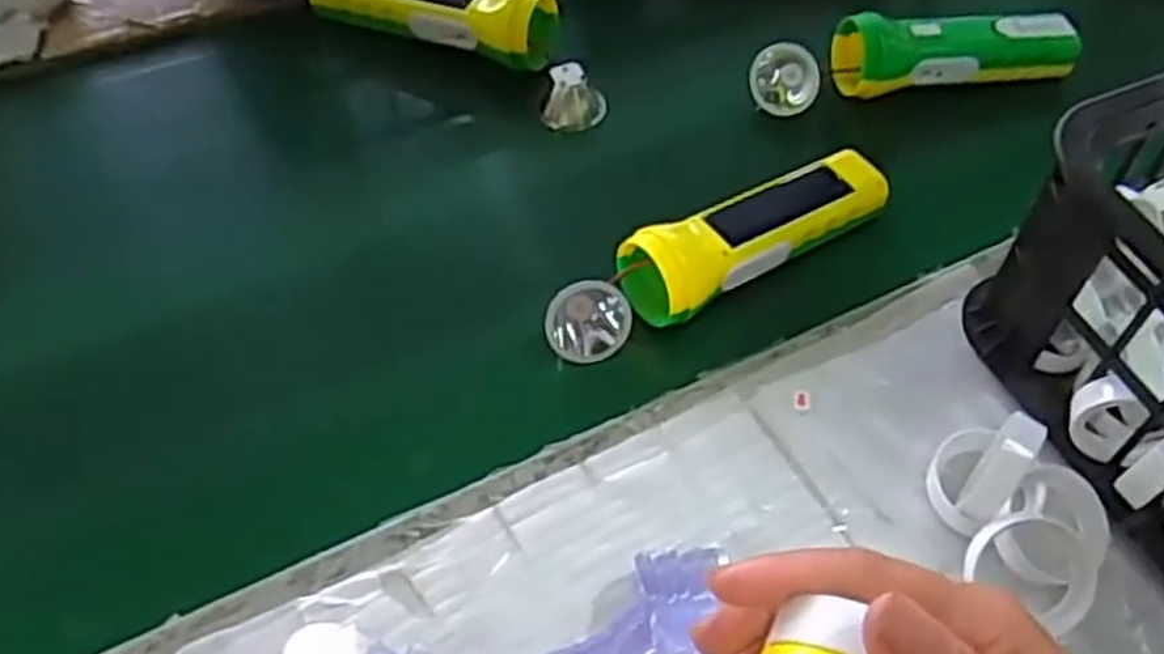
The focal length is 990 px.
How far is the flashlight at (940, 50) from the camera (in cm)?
64.7
